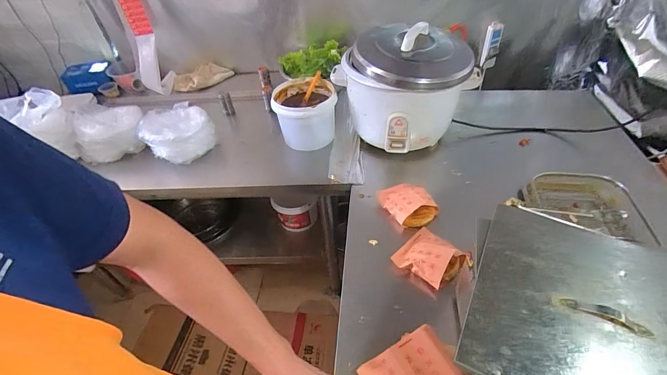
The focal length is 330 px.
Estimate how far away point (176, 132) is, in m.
0.904
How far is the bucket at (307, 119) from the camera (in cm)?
96.8
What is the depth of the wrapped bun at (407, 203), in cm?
82.0
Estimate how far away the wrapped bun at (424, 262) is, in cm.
71.0
